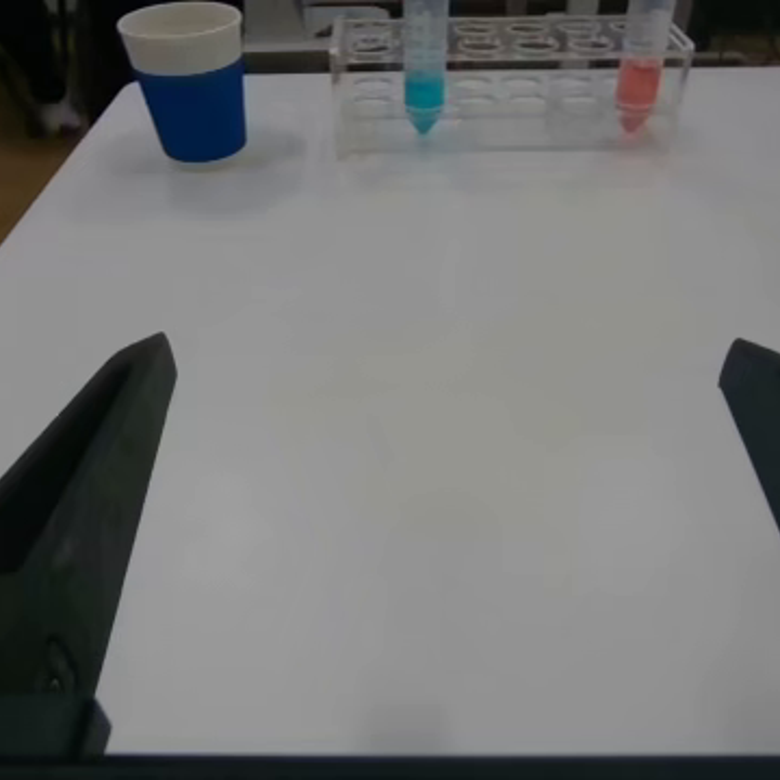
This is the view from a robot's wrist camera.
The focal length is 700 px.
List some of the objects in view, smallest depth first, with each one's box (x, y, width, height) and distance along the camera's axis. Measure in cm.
blue and white cup: [117, 2, 130, 163], 42.9 cm
plastic test tube: [403, 0, 45, 134], 45.4 cm
plastic test tube: [615, 0, 61, 132], 48.2 cm
clear test tube rack: [329, 15, 364, 141], 54.8 cm

